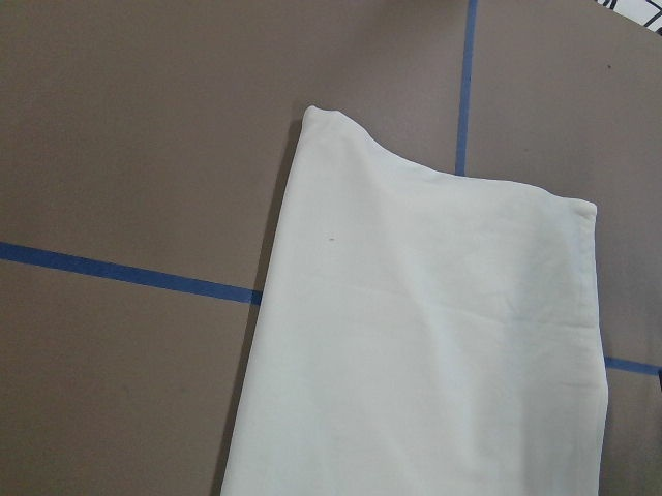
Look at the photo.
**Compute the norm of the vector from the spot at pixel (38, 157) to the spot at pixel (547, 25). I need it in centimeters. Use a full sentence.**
Measured in 3D, the distance from the spot at pixel (38, 157) to the spot at pixel (547, 25) is 49.0 cm.

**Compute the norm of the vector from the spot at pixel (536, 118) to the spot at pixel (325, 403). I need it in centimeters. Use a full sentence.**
Measured in 3D, the distance from the spot at pixel (536, 118) to the spot at pixel (325, 403) is 34.0 cm.

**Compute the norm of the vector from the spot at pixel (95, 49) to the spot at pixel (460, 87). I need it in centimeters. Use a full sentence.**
Measured in 3D, the distance from the spot at pixel (95, 49) to the spot at pixel (460, 87) is 30.2 cm.

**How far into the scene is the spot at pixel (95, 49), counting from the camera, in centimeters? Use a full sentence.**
The spot at pixel (95, 49) appears at a camera distance of 32.6 cm.

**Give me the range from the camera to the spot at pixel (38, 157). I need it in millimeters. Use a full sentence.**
Seen from the camera, the spot at pixel (38, 157) lies at a depth of 301 mm.

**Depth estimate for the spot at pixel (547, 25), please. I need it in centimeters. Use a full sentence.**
The range from the camera to the spot at pixel (547, 25) is 50.2 cm.

